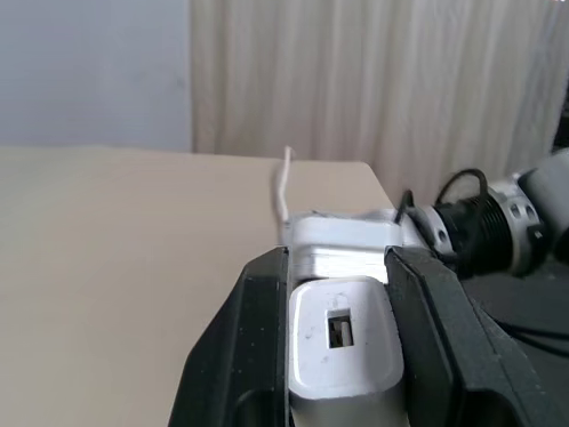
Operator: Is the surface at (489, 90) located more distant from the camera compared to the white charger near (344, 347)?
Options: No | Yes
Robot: Yes
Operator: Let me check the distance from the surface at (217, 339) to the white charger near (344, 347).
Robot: 25mm.
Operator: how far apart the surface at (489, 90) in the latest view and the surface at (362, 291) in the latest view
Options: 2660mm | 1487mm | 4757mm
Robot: 1487mm
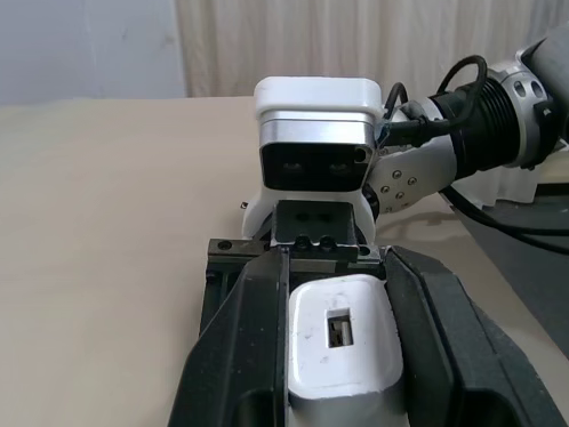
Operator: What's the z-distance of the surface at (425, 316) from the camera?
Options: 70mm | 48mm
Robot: 70mm
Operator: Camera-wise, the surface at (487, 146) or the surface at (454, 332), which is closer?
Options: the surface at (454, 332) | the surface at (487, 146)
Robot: the surface at (454, 332)
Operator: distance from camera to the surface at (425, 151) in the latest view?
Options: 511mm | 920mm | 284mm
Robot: 284mm
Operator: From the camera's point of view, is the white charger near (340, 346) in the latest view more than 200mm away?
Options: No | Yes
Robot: No
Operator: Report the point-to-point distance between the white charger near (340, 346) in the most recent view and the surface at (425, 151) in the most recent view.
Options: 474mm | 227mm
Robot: 227mm
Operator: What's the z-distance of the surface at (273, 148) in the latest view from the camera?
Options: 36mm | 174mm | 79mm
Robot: 174mm
